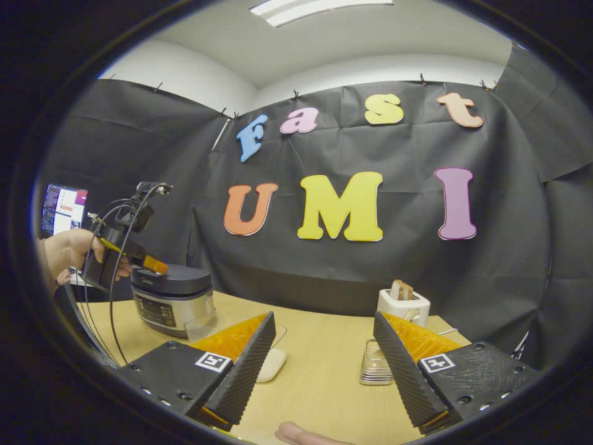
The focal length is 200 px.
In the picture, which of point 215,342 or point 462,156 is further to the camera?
point 462,156

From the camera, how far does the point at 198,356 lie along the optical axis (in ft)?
0.218

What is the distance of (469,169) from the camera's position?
0.552 metres

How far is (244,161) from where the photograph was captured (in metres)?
1.215

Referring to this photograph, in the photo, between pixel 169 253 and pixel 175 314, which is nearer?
pixel 175 314

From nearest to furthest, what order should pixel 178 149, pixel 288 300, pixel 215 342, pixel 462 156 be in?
pixel 215 342 → pixel 462 156 → pixel 288 300 → pixel 178 149

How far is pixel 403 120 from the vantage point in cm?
75.5

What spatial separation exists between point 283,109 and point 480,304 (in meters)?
1.618

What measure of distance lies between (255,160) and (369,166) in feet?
2.235

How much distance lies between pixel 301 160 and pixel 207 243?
2.457ft

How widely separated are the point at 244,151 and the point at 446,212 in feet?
3.914

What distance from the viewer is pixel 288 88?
1.403m

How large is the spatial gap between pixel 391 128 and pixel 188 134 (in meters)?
1.371

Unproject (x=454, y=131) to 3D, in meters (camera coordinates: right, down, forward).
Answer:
(0.661, -0.483, 0.605)

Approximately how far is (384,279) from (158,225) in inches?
50.79

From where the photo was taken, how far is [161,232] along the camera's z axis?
108.0 cm

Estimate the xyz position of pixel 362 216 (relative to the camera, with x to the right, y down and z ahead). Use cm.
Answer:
(25.2, -3.3, 75.6)

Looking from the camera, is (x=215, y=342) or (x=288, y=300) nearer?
(x=215, y=342)

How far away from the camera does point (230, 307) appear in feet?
2.534

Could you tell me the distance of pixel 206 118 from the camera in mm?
1375

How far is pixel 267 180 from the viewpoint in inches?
42.01

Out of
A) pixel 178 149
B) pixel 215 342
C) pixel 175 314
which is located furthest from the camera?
pixel 178 149

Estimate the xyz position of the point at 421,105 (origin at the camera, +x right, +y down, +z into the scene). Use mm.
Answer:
(584, -692, 716)
